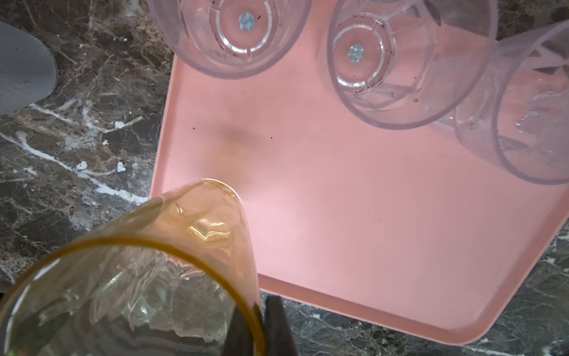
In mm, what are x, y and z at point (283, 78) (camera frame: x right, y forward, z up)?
(-2, 219, 80)

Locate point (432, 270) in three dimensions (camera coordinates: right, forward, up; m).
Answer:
(0.154, 0.293, -0.090)

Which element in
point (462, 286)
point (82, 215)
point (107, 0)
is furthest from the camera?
point (462, 286)

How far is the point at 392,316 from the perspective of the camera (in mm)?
309

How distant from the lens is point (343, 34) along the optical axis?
211 millimetres

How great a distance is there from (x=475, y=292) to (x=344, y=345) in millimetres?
153

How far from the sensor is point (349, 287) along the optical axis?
0.967ft

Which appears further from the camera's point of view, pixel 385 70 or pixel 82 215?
pixel 82 215

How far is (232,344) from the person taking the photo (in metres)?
0.072

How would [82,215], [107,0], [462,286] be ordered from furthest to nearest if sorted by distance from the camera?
[462,286]
[82,215]
[107,0]

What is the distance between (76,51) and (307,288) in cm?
31.1

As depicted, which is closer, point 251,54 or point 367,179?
point 251,54

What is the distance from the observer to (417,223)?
27.4 centimetres

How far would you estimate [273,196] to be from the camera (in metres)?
0.255

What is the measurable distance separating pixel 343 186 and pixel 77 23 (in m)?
0.272

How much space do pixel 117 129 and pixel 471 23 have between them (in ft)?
0.891

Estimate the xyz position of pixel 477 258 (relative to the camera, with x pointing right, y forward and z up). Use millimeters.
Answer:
(197, 291, -77)

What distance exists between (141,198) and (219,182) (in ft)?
0.274

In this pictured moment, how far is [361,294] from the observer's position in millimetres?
299

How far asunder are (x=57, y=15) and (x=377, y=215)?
33.4cm

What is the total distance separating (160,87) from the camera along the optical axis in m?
0.218

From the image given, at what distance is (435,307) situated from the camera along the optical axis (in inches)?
12.17

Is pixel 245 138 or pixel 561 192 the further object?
pixel 561 192
